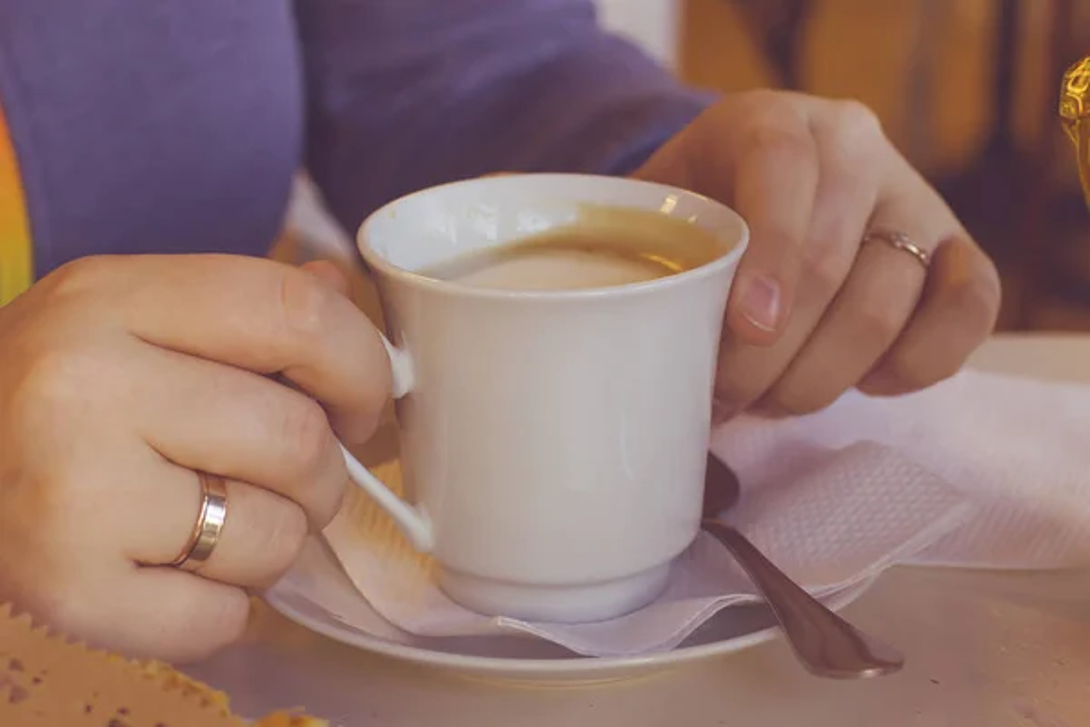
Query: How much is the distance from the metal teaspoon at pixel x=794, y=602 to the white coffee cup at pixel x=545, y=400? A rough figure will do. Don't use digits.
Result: seven centimetres
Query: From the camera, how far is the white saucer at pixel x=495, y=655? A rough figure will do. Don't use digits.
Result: forty-two centimetres
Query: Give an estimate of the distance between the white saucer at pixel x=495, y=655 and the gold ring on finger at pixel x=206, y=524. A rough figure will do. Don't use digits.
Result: seven centimetres
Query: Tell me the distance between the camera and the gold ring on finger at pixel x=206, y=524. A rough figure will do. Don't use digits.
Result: forty centimetres
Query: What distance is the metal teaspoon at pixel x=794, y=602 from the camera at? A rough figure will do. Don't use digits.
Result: forty-one centimetres
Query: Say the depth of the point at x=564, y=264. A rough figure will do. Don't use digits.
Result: forty-six centimetres
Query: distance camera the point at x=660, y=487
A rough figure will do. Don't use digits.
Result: forty-two centimetres
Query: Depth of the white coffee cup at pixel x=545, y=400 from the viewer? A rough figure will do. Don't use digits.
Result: forty-one centimetres
